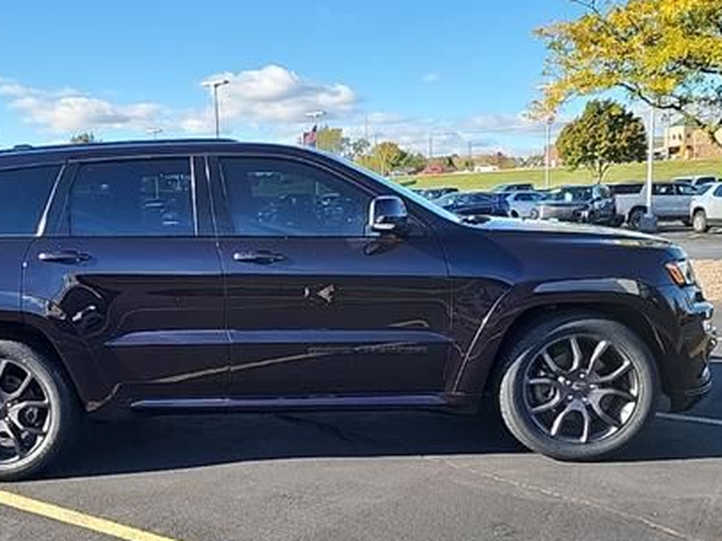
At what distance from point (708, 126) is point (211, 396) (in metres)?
10.8

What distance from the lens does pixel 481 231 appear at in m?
4.22

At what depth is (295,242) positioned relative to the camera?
406 cm

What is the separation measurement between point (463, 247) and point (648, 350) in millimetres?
1180

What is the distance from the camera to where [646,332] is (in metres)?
4.34

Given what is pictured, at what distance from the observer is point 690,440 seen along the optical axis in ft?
15.3

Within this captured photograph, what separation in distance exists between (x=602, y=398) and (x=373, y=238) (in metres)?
1.56

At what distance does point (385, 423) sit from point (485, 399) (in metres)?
0.85

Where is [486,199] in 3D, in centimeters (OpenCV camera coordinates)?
(548, -310, 3418)

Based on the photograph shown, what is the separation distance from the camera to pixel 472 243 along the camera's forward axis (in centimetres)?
418

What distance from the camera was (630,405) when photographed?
14.1 ft

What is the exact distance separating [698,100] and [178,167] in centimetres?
1034

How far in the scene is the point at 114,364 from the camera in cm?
399

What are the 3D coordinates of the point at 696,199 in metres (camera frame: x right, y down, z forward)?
(11.16, -2.35, 26.70)

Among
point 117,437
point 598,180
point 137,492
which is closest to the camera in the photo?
point 137,492

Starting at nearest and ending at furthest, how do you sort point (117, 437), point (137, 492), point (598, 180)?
point (137, 492), point (117, 437), point (598, 180)

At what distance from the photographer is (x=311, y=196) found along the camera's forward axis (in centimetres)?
414

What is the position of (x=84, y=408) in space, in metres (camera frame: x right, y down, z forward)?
(-1.55, 0.77, 4.08)

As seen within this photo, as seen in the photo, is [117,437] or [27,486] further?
[117,437]

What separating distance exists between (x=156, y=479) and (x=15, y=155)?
201 cm

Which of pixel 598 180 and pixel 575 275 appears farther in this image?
pixel 598 180

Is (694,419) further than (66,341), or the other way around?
(694,419)

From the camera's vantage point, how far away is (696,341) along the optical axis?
14.3 ft
